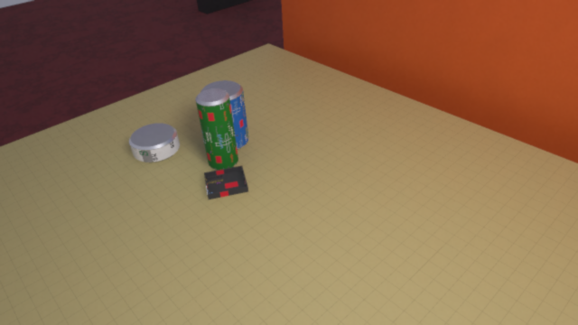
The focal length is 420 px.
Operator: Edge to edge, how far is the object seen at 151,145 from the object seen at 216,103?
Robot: 7 cm.
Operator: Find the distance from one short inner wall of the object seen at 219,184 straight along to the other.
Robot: 6 cm.
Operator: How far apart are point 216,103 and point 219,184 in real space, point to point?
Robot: 14 cm.
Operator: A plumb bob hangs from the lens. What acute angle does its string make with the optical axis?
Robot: 53 degrees.
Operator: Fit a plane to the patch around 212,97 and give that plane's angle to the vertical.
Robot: 89 degrees.
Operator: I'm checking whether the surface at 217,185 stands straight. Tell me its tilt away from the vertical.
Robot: 90 degrees.
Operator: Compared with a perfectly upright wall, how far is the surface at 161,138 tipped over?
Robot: 89 degrees.
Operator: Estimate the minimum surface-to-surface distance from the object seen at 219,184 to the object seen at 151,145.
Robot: 9 cm.
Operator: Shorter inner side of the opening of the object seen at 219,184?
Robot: 5 cm.
